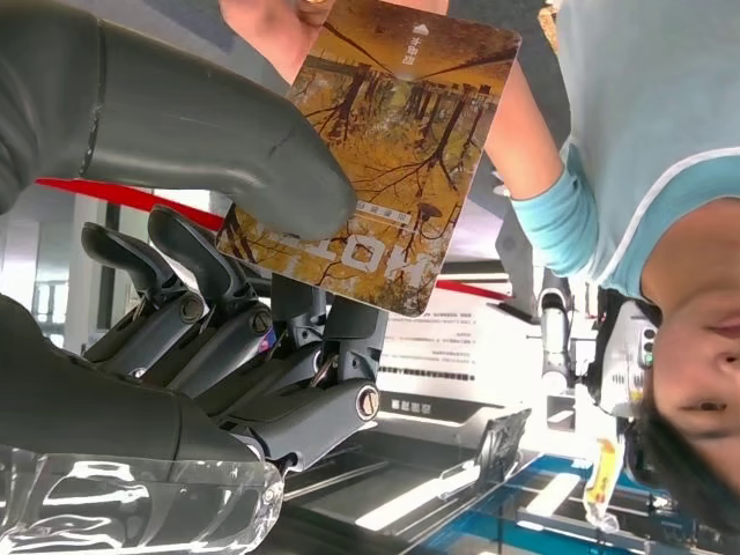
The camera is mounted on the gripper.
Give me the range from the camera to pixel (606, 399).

1.672 m.

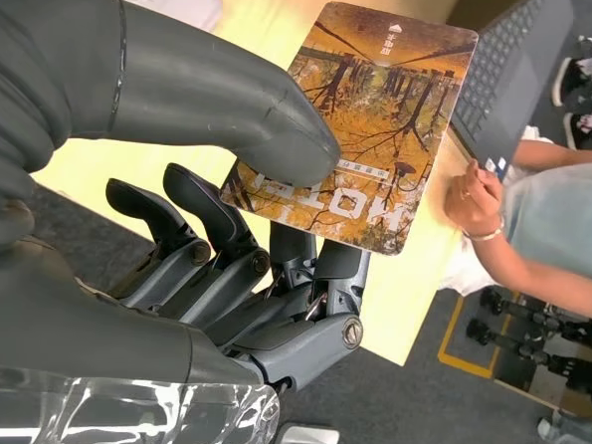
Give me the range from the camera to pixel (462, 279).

1.059 m.

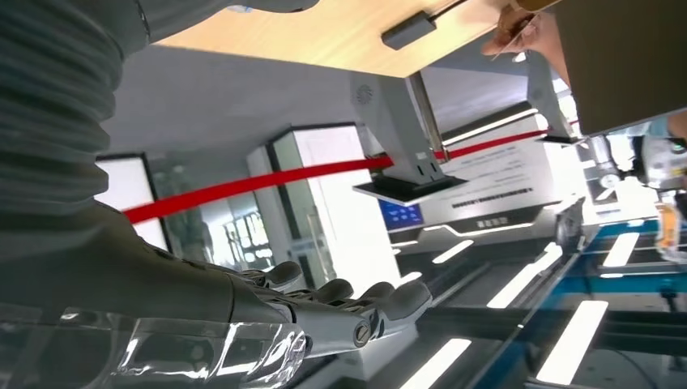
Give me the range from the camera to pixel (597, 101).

0.282 m.

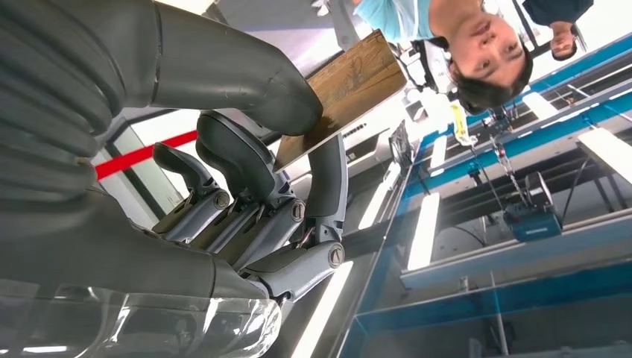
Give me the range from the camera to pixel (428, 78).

2.004 m.

